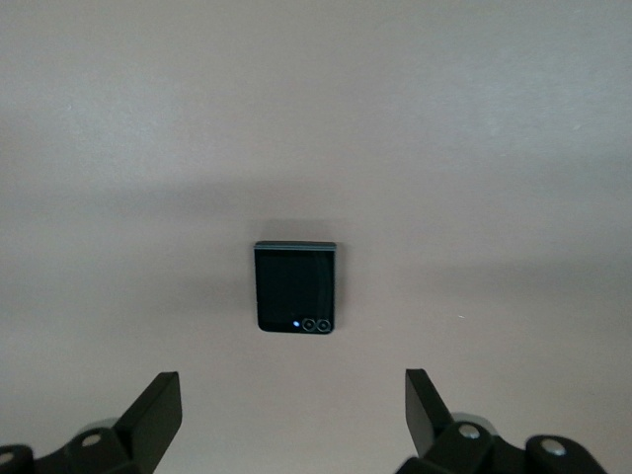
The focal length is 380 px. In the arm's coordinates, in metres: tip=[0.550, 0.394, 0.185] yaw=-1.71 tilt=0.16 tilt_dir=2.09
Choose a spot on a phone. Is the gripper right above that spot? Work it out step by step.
Phone: at (295, 286)
Going straight down, the gripper lands at: (329, 266)
Offset right in the picture ≈ -0.030 m
Offset up in the picture ≈ -0.019 m
Picture right, in the arm's axes = (cos(yaw), sin(yaw)) = (cos(-1.71), sin(-1.71)) = (-0.139, -0.990)
Picture up, in the arm's axes = (-sin(yaw), cos(yaw)) = (0.990, -0.139)
Move = offset right × picture right + offset up × picture up = -0.030 × (-0.139, -0.990) + (-0.019) × (0.990, -0.139) = (-0.015, 0.032) m
New position = tip + move = (0.550, 0.394) + (-0.015, 0.032) = (0.535, 0.426) m
Length of the move = √((-0.015)² + 0.032²) = 0.035 m
Lined up (within 0.02 m)? 0.035 ≥ 0.02, so no
